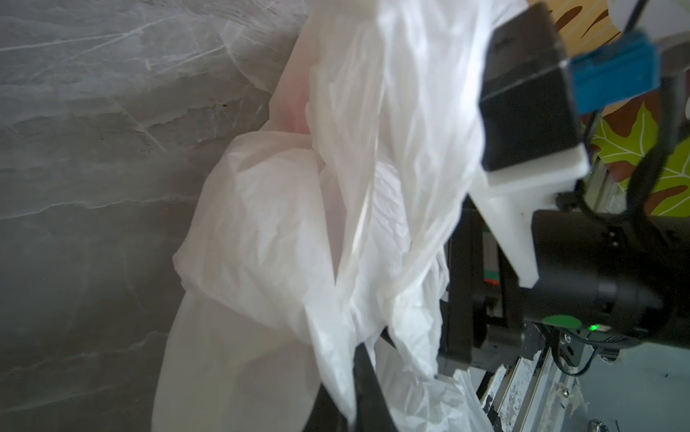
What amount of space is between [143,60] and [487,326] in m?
0.283

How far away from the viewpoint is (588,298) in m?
0.111

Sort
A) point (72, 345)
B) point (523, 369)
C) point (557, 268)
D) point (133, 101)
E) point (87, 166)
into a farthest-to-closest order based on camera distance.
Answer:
point (523, 369) → point (133, 101) → point (87, 166) → point (72, 345) → point (557, 268)

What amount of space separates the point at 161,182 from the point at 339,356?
0.173m

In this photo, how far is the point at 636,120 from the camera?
0.421 meters

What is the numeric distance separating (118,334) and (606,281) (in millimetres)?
251

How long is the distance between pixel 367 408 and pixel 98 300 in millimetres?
171

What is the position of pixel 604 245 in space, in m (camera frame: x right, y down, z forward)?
(0.119, 0.013, 0.114)

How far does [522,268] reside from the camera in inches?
4.45

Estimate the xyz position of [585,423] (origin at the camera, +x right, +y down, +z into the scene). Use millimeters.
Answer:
(255, 204, 265)

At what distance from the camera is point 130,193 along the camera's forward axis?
168 millimetres

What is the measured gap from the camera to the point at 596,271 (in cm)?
11.0

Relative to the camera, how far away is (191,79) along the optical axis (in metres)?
0.205

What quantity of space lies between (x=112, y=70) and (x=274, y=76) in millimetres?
120

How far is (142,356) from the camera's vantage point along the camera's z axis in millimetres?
148

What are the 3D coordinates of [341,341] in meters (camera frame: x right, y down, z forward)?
(-0.001, 0.037, 0.080)

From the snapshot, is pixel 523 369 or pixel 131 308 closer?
pixel 131 308

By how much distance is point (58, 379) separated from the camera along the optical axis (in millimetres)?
133

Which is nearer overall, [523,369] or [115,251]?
[115,251]

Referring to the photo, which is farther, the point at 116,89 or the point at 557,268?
the point at 116,89

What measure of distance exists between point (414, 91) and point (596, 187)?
1.923 ft

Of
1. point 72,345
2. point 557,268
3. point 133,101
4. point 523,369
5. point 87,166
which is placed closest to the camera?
point 557,268

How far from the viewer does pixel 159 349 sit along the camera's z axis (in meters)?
0.152
